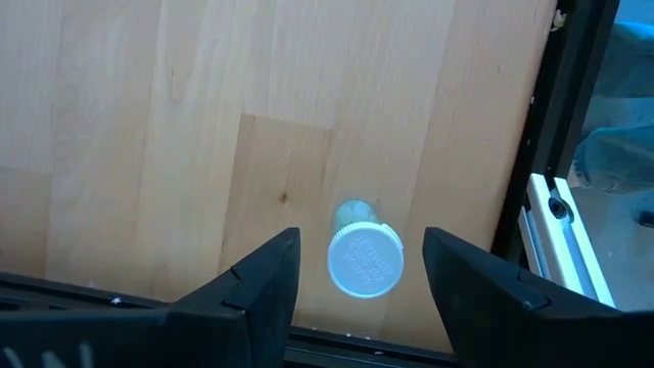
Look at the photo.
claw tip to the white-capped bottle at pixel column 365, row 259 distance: 1 centimetre
